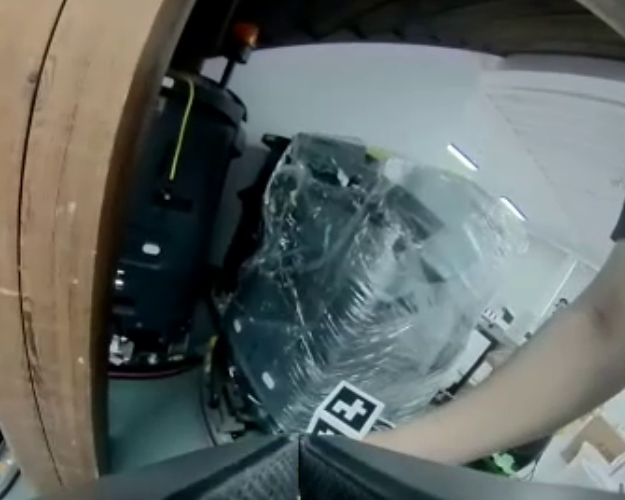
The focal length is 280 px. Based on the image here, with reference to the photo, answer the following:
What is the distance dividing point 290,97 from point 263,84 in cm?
16.3

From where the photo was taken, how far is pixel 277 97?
150.2cm

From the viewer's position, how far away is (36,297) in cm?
20.3

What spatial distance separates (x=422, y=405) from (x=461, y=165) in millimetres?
3453

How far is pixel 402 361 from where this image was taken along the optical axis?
2.173 ft

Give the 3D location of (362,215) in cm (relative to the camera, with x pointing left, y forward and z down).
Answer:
(-10.4, 58.7, -7.3)

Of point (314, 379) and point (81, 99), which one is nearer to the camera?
point (81, 99)

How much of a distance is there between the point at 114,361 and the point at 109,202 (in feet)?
3.019

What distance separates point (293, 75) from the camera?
1488 millimetres

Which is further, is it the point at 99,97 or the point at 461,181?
the point at 461,181

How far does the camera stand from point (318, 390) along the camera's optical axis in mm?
649

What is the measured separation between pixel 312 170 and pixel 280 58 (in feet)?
3.729

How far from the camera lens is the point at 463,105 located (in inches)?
81.76

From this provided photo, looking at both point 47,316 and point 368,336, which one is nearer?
point 47,316

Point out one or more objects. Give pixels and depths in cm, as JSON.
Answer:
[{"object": "curved wooden beam", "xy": [56, 196], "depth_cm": 18.6}]

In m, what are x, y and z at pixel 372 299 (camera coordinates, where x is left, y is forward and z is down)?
(-0.127, 0.582, 0.103)

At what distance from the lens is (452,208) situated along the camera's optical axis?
0.538 m

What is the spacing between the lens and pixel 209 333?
1.287 meters
